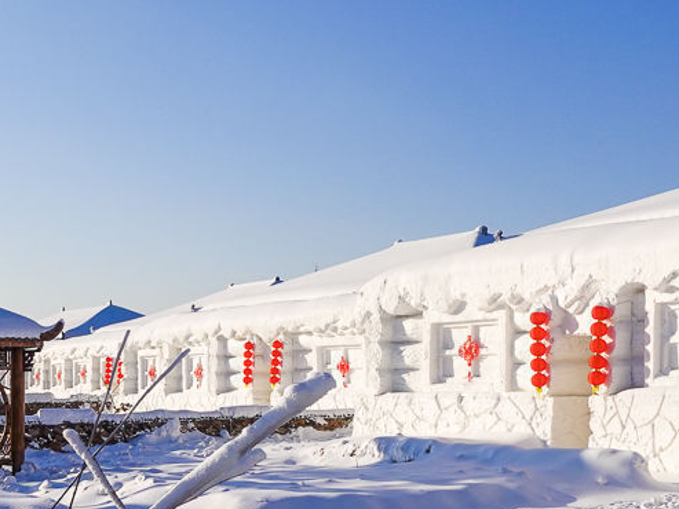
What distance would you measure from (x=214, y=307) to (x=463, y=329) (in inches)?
527

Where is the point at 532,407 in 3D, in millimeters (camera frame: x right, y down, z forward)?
(2594, 2095, 14918)

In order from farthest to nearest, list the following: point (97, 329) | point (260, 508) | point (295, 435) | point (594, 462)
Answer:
point (97, 329) > point (295, 435) > point (594, 462) > point (260, 508)

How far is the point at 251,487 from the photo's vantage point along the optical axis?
10.5 meters

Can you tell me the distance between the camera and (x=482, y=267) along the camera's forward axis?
15.5m

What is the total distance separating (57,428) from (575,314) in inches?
414

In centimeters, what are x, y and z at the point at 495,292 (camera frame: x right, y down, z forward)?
(214, 53, 1522)

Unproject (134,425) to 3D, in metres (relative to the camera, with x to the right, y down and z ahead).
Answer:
(-4.32, 3.61, 22.24)

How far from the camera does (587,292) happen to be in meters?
14.1

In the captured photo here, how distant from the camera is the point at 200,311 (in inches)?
1111

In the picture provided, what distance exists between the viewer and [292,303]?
24.4 meters

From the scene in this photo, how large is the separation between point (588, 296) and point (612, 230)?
92 cm

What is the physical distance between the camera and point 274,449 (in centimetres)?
1817

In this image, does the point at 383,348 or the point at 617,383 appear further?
the point at 383,348

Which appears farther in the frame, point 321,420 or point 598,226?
point 321,420

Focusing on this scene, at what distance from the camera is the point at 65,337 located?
127 ft

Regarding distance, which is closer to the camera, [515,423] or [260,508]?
[260,508]

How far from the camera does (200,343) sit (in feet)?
87.7

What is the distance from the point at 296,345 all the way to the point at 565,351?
10.4 metres

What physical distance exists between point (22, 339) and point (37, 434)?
550 cm

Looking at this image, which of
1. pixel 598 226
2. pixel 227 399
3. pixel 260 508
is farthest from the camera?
pixel 227 399

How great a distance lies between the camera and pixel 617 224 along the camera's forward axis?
14.6 meters

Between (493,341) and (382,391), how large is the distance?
2.57 meters
